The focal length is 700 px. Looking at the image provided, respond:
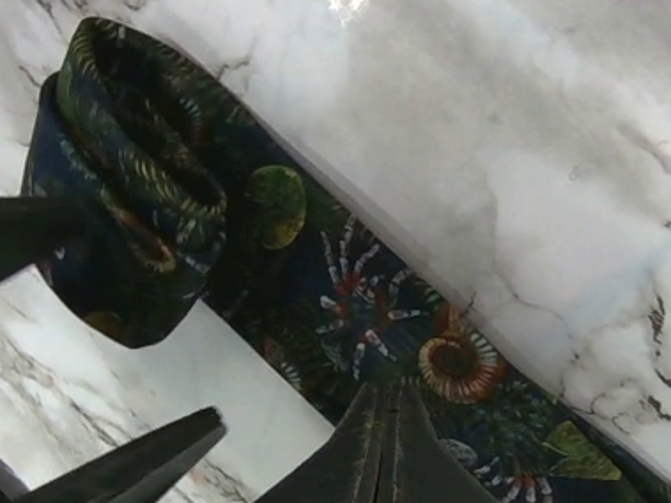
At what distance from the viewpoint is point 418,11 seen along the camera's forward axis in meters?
0.145

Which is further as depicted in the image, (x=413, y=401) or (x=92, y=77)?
(x=92, y=77)

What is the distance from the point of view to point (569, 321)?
0.147 m

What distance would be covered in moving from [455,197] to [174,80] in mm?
74

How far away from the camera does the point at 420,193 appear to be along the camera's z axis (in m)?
0.158

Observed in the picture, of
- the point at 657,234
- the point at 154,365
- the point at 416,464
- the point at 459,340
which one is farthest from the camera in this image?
the point at 154,365

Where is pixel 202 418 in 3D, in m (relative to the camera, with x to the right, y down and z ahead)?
(-0.027, 0.034, 0.145)

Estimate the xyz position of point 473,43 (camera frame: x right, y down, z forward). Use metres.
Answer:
(0.028, -0.042, 0.141)

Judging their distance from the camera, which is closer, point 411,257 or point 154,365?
point 411,257

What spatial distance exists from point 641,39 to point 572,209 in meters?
0.035

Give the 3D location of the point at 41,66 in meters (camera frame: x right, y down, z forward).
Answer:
(-0.081, -0.051, 0.209)

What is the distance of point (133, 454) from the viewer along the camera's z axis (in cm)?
13.0

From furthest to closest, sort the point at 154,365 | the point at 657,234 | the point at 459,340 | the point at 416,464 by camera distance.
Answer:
the point at 154,365, the point at 459,340, the point at 657,234, the point at 416,464

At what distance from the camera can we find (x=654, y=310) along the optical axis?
137mm

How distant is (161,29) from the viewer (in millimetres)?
182

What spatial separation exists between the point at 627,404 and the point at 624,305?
0.93 inches

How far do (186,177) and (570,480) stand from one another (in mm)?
110

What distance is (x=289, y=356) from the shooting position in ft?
0.608

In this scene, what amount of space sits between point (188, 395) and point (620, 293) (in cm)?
13.9

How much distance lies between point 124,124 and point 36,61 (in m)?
0.068

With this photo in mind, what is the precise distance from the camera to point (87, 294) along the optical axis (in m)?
0.174

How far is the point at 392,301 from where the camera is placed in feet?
0.528

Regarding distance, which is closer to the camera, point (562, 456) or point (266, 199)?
point (562, 456)
